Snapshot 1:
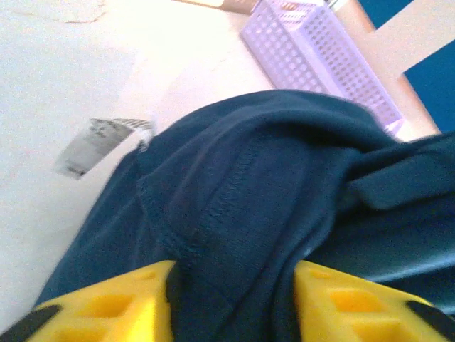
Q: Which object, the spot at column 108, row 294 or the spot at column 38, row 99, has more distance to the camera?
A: spot at column 38, row 99
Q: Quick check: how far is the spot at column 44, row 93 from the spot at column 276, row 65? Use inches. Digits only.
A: 14.1
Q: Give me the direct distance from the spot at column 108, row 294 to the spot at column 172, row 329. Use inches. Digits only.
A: 1.0
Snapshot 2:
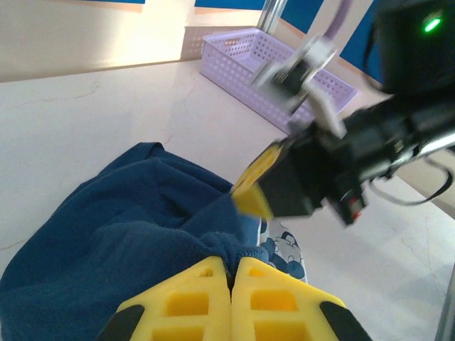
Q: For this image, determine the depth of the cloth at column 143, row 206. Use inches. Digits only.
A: 13.4
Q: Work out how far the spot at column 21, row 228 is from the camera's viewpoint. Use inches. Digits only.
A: 12.0
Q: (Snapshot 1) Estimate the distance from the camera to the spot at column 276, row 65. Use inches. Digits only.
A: 19.2
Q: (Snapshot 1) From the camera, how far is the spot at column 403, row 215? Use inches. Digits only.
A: 3.3
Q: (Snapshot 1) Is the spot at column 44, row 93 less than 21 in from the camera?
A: Yes
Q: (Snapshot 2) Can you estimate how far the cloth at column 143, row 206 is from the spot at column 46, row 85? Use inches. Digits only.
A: 12.1
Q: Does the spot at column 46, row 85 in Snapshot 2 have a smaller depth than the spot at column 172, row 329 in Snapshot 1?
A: No
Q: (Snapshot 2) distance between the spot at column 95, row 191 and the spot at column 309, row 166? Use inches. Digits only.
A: 9.3
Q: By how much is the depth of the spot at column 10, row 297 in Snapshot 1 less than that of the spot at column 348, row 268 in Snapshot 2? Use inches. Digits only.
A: 8.5
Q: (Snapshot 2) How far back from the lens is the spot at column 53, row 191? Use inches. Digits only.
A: 13.7
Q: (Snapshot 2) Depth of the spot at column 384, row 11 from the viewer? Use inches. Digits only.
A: 7.2
